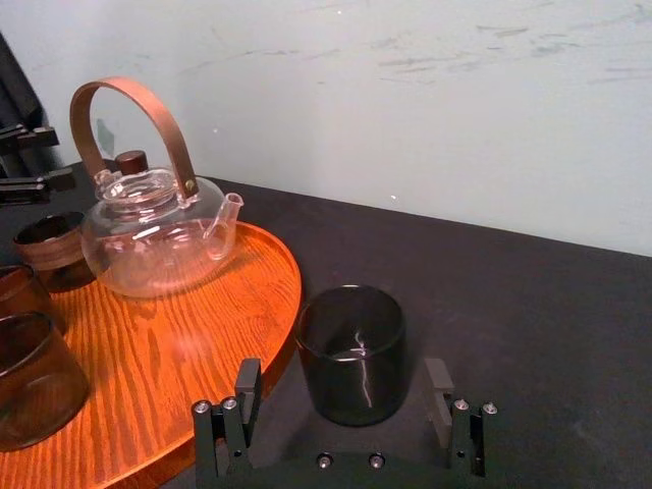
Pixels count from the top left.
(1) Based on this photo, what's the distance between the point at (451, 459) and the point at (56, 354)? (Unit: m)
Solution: About 0.25 metres, straight-line.
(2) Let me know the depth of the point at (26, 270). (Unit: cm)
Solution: That's 35 centimetres.
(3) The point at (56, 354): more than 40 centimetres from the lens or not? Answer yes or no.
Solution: no
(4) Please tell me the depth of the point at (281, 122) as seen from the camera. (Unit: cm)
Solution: About 53 centimetres from the camera.
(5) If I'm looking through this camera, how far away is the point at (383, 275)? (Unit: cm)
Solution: Approximately 37 centimetres.
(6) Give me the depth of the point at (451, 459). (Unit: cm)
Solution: Close to 14 centimetres.
